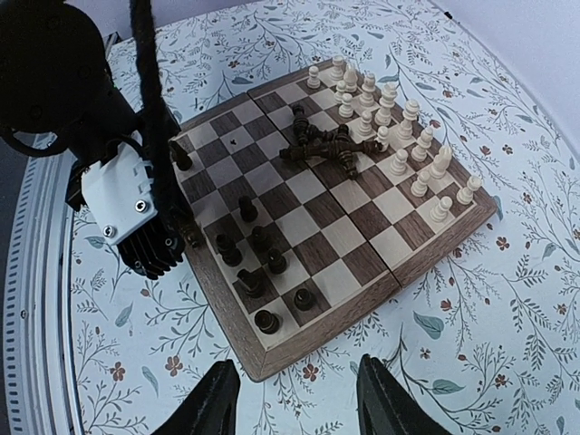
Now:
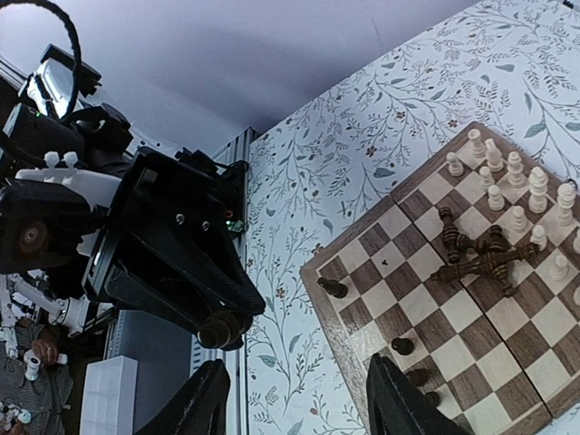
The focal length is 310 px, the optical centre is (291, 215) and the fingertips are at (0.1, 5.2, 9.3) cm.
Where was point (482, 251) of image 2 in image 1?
[329, 140]
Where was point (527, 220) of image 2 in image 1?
[372, 129]
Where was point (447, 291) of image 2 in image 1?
[292, 169]
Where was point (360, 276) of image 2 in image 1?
[207, 152]
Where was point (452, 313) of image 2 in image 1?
[297, 187]
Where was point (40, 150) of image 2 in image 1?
out of view
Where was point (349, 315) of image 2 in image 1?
[191, 185]
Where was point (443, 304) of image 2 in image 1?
[288, 179]
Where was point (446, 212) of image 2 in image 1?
[299, 107]
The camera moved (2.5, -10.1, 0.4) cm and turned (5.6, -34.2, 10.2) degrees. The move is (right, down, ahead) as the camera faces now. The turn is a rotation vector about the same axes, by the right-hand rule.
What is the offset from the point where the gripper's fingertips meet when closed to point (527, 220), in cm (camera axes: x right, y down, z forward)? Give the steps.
Same point in image 1: (372, 129)
Lens distortion: too large to triangulate
Estimated depth ≈ 22.5 cm
Right of the camera ≈ 21.6 cm
Down from the camera ≈ 0.5 cm
From the fingertips = (right, down, depth) − fingertips = (21.6, 0.5, 22.5) − (0.1, 5.2, 9.3) = (21.5, -4.7, 13.2) cm
Between the fingers? no
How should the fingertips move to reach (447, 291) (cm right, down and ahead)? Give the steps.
Same point in image 1: (292, 169)
Lens distortion: too large to triangulate
Estimated depth ≈ 25.0 cm
Right of the camera ≈ 14.1 cm
Down from the camera ≈ 6.9 cm
From the fingertips = (right, down, depth) − fingertips = (14.1, 6.9, 25.0) − (0.1, 5.2, 9.3) = (14.0, 1.7, 15.7) cm
Between the fingers? no
